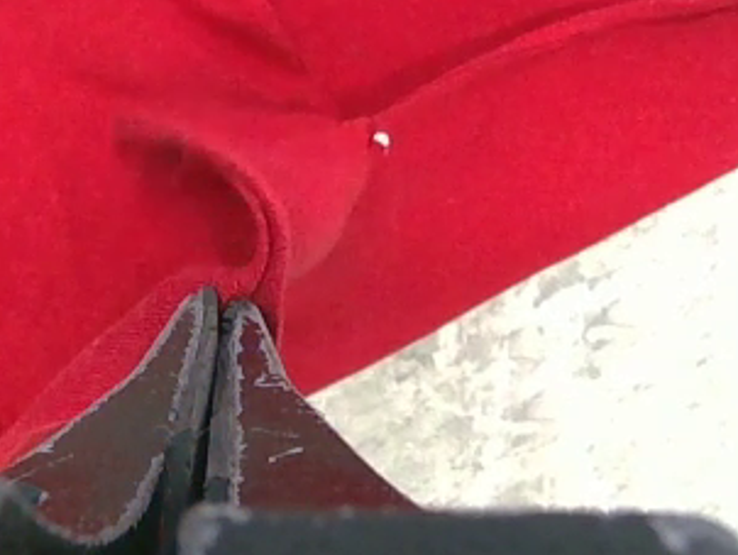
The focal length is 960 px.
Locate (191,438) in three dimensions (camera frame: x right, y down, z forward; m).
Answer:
(-0.017, 0.015, 0.092)

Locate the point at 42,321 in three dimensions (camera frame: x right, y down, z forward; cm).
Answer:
(-12.4, 1.7, 35.4)

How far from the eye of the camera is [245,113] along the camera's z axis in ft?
1.24

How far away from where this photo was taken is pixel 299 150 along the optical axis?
379mm

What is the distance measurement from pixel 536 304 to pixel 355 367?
0.09m

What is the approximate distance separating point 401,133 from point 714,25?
167 millimetres

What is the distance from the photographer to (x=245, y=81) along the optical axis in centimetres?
38.0

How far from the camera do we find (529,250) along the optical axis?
426 millimetres

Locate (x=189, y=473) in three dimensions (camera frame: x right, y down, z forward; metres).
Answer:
(-0.016, 0.017, 0.084)

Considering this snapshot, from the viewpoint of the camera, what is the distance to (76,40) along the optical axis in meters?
0.36

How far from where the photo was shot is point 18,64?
351mm

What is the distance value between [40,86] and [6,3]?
0.114 ft

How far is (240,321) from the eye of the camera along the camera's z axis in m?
0.13

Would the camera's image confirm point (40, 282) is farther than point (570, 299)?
No

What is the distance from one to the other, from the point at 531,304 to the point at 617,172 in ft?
0.24

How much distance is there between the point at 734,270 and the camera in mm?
464

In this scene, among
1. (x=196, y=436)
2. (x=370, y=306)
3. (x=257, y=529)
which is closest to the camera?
(x=257, y=529)

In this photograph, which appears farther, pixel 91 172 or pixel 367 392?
pixel 367 392

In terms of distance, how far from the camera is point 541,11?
1.406 ft

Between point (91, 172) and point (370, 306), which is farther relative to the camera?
point (370, 306)

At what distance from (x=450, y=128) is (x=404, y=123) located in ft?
0.07

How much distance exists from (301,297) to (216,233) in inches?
1.69

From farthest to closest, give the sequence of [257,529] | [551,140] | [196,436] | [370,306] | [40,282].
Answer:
[551,140] > [370,306] > [40,282] > [196,436] > [257,529]
